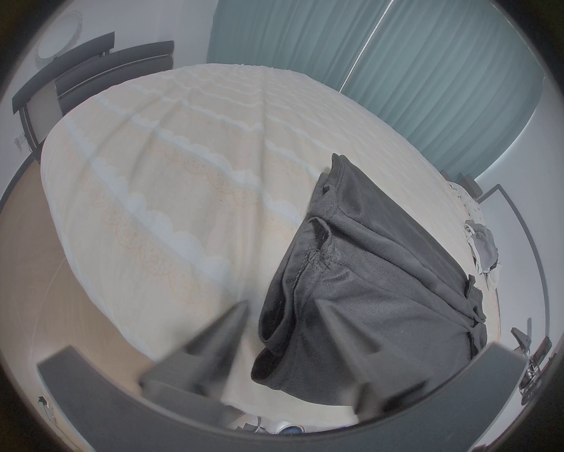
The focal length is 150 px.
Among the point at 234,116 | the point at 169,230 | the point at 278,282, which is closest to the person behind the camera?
the point at 169,230

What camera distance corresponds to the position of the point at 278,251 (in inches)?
4.38

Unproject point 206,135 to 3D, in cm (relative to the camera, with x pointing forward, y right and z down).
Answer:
(14.1, -8.1, -9.8)

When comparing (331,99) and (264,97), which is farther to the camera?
(331,99)

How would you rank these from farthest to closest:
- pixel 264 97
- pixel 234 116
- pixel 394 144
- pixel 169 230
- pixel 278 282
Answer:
pixel 394 144 > pixel 264 97 > pixel 234 116 > pixel 278 282 > pixel 169 230

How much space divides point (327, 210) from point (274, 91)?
361 mm

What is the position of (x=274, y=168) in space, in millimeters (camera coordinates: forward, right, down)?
(150, -7, -59)

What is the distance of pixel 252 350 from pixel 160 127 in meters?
0.24

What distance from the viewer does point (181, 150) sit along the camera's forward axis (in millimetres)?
121

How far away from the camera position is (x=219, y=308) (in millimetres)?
78

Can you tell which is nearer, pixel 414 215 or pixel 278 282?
pixel 278 282

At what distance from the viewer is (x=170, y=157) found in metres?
0.11

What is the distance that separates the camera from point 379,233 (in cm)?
15.9

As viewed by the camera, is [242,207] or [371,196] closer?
[242,207]

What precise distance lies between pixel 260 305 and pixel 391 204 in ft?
0.75

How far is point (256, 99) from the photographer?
0.23 metres

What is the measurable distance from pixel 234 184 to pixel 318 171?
4.16 inches

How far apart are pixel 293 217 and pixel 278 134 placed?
13.0 centimetres

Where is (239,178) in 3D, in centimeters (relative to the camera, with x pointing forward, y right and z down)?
(12.5, -3.6, -4.1)

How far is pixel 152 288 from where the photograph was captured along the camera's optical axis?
0.232 ft

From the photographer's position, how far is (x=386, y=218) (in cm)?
17.9

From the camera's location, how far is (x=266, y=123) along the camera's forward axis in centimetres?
19.3

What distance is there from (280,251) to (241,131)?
14.7 centimetres
